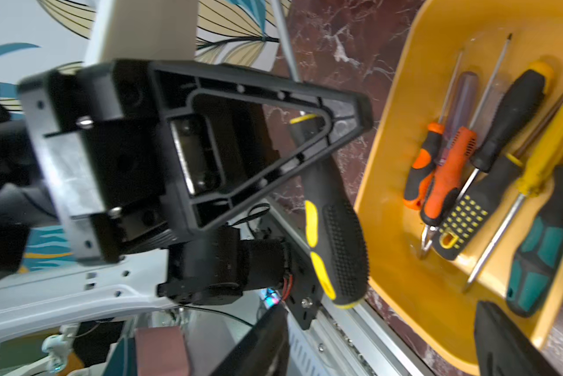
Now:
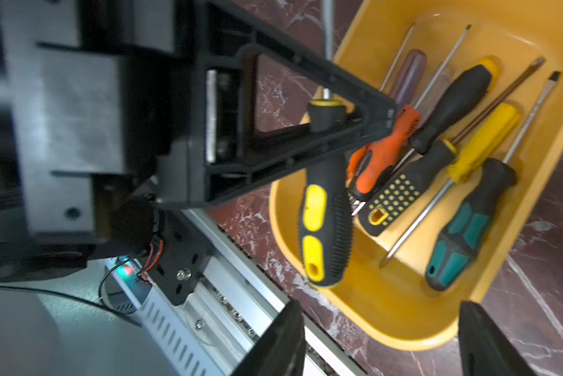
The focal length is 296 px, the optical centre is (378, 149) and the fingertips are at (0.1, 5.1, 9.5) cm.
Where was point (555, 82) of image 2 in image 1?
out of view
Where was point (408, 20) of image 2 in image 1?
[457, 47]
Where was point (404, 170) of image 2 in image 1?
[469, 191]
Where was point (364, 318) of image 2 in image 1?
[441, 343]
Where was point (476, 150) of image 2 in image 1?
[542, 159]
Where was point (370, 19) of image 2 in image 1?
[415, 56]
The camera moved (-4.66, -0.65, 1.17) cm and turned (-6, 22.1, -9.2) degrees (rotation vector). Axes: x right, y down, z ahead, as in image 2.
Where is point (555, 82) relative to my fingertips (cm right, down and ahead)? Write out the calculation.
Same point in image 1: out of view, so can't triangulate
Depth ≈ 22.0 cm
Right of the camera ≈ 13.2 cm
Down from the camera ≈ -4.7 cm
From the fingertips = (right, down, depth) - fingertips = (13.2, -4.7, 22.0) - (0.1, 5.1, 9.5) = (13.1, -9.8, 12.5) cm
If I closed now, would that point be between the fingertips? no
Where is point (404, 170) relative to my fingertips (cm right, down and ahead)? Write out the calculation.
Same point in image 1: (469, 191)
Lens distortion: small
Without the rotation = (469, 191) rotated by (6, -22.1, 9.2) degrees = (347, 163)
Parallax in x = 347 - 404 = -57 px
Pixels from centre = 347 - 378 = -31 px
Depth = (focal length · move right - pixels from centre · move ahead) / parallax = (296 · (-4.66) - (-31) · 1.17) / (-57) = (-1379.36 - (-36.27)) / (-57) = -1343.09 / (-57) = 23.6 cm
Right of the camera = (x - centre x) · depth / focal length = (404 - 378) · 23.6 / 296 = 2.1 cm
Down from the camera = (y - centre y) · depth / focal length = (170 - 149) · 23.6 / 296 = 1.7 cm
From the fingertips = (right, down, depth) - fingertips = (2.1, 1.7, 23.6) - (0.1, 5.1, 9.5) = (2.0, -3.4, 14.1) cm
If I closed now, would that point be between the fingertips? no
